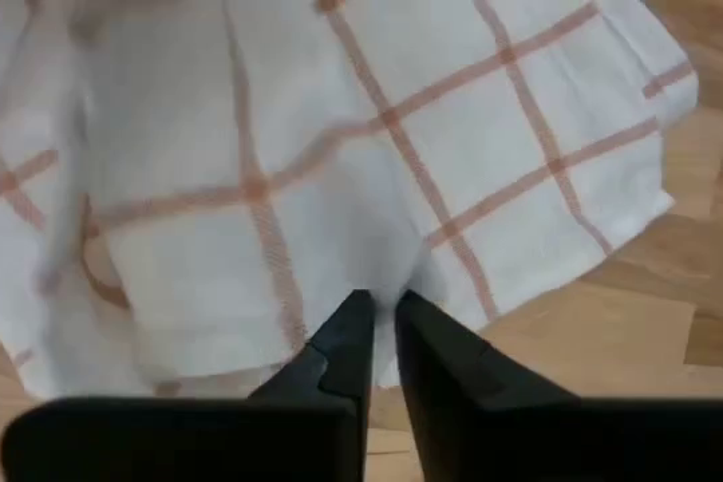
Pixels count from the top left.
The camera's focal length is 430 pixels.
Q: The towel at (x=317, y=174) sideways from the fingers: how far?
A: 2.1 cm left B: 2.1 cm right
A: A
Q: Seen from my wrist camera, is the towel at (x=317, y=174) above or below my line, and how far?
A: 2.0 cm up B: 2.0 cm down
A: A
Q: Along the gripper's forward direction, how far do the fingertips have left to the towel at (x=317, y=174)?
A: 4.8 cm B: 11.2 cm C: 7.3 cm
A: C
